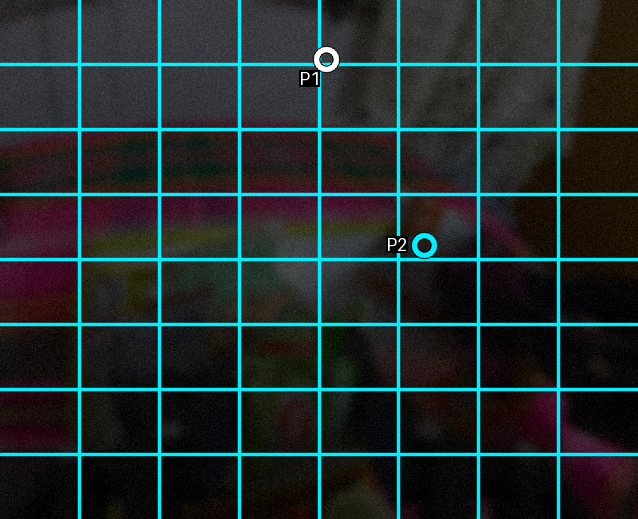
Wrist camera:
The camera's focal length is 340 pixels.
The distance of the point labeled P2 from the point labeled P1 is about 58.3 centimeters.
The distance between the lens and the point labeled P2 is 21.8 centimeters.
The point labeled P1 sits 62.8 centimeters from the camera.
